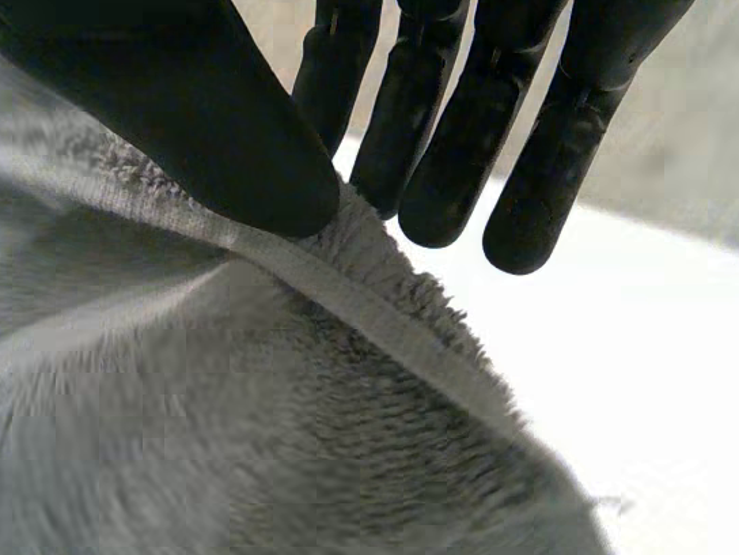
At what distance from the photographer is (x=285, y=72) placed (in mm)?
764

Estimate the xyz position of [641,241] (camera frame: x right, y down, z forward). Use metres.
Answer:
(0.286, -0.038, 0.566)

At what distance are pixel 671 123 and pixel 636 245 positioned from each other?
0.134 m

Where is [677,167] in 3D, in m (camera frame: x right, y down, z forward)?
(0.327, -0.116, 0.569)

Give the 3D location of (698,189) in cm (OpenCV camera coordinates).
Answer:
(34.8, -9.3, 56.7)

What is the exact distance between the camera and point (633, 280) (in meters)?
0.507

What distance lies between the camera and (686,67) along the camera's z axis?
534 millimetres

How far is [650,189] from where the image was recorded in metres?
0.589

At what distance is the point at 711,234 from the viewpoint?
575 mm

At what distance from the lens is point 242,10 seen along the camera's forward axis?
76.5 cm

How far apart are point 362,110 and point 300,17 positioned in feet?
0.509

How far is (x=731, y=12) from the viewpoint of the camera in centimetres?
50.2

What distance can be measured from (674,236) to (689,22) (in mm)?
214

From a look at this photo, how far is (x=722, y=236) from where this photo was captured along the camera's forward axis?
1.874ft

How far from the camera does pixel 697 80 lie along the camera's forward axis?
53.4 cm
